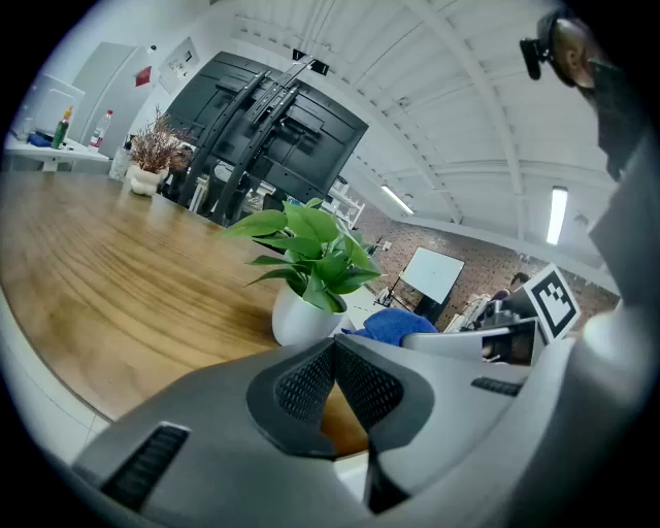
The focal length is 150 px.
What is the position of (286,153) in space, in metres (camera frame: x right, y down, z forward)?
(-0.251, -0.599, 0.734)

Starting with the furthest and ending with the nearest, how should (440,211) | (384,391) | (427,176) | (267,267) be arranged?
1. (440,211)
2. (427,176)
3. (267,267)
4. (384,391)

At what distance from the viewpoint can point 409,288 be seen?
3378mm

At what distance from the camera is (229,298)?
0.22m

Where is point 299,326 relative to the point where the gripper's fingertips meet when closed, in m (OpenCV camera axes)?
(-0.048, 0.025, 0.070)

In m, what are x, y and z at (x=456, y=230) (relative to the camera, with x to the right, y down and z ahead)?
(3.091, -0.793, 3.244)

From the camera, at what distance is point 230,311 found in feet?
0.65

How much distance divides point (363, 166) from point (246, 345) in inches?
166.03

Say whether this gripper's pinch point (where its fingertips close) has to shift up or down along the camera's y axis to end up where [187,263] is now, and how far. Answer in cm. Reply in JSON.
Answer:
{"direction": "up", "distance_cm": 5.1}

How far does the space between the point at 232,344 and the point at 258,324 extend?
5.8 cm

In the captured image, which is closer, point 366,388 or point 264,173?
point 366,388

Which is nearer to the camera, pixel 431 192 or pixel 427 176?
pixel 427 176

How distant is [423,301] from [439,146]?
2.91m

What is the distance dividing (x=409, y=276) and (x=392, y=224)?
219.5 centimetres

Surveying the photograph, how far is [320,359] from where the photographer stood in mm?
82

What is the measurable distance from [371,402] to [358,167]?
13.664 ft

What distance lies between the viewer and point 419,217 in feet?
13.63

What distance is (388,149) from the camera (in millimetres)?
2522

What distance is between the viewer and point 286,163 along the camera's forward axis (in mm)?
748

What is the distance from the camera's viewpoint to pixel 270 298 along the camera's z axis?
294 mm

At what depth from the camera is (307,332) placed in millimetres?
182

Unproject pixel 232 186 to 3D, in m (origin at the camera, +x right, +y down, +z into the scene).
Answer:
(-0.464, -0.356, 0.614)

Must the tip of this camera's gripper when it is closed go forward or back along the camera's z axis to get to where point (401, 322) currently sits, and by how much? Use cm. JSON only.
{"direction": "forward", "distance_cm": 6.7}

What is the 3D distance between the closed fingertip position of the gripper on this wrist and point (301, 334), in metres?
0.09

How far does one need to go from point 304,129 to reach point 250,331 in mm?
988

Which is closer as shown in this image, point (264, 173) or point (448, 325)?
point (264, 173)

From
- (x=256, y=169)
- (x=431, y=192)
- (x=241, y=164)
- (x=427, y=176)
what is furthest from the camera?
(x=431, y=192)
